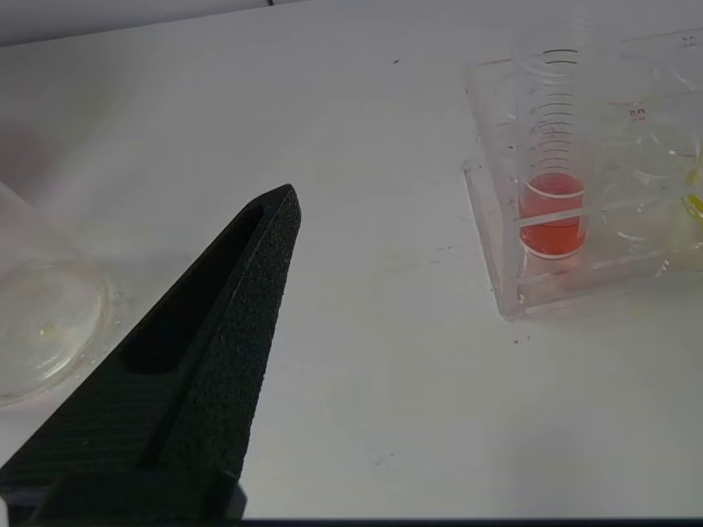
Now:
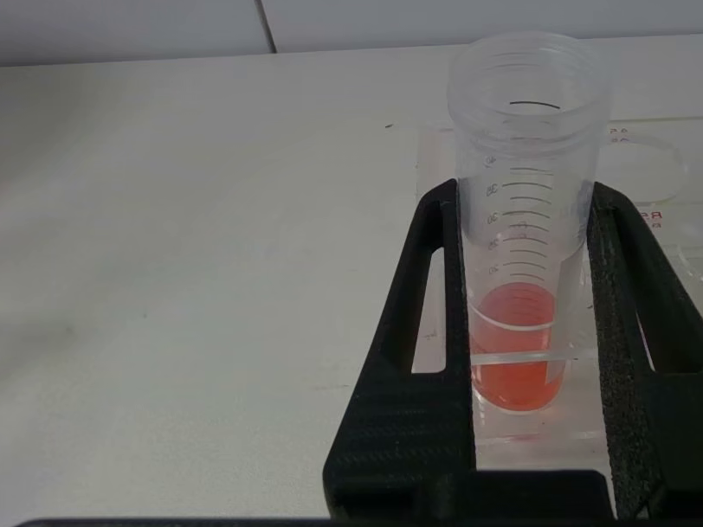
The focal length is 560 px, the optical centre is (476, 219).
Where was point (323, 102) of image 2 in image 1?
[334, 46]
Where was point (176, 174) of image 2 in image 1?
[225, 123]
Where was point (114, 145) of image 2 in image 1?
[160, 105]
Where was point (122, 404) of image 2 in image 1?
hidden
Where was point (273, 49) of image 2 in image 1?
[270, 1]
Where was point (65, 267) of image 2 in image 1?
[161, 210]
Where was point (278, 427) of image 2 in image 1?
[376, 299]
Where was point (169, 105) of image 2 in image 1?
[195, 63]
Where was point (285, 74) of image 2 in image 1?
[291, 24]
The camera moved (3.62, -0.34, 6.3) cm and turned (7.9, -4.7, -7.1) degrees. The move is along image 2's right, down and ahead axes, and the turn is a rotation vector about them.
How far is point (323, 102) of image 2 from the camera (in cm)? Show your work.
In image 1: (334, 46)
Lens distortion: small
Corrected for the turn = (334, 46) rotated by (-7.9, 4.7, 7.1) degrees = (402, 117)
Parallax in x = 402 − 323 = 79 px
Pixels from centre = 402 − 476 = -74 px
Depth = (focal length × move right − pixels from centre × move ahead) / parallax = (560 × 3.62 − (-74) × 6.3) / 79 = (2027.2 − (-466.2)) / 79 = 2493.4 / 79 = 31.6 cm
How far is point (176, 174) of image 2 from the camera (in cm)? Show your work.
In image 1: (225, 123)
Lens distortion: small
Corrected for the turn = (225, 123) rotated by (-7.9, 4.7, 7.1) degrees = (290, 177)
Parallax in x = 290 − 176 = 114 px
Pixels from centre = 290 − 476 = -186 px
Depth = (focal length × move right − pixels from centre × move ahead) / parallax = (560 × 3.62 − (-186) × 6.3) / 114 = (2027.2 − (-1171.8)) / 114 = 3199 / 114 = 28.1 cm
